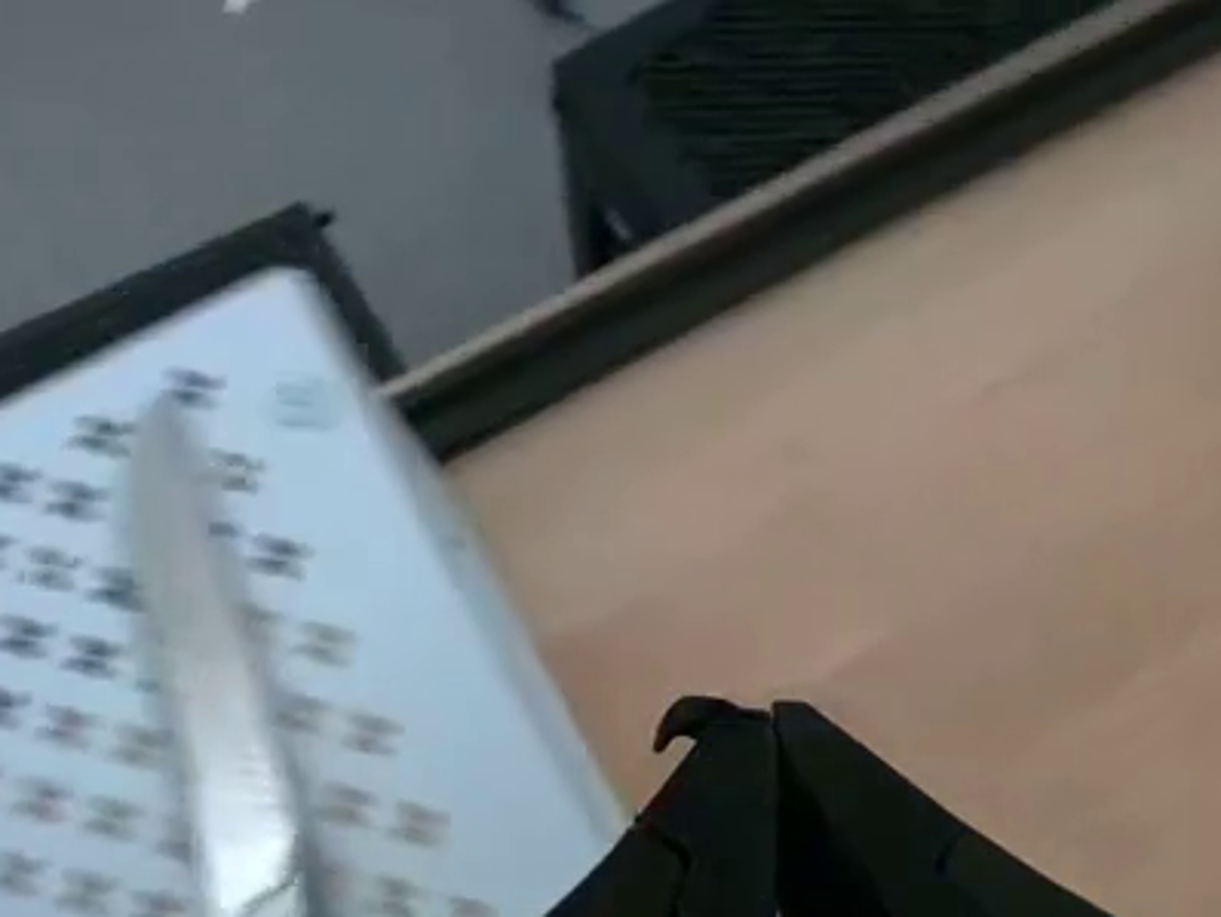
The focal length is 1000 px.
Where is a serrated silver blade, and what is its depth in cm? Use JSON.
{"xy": [216, 688], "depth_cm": 14.7}
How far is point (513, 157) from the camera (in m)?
1.231
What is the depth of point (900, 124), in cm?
30.3
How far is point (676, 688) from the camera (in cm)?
28.6
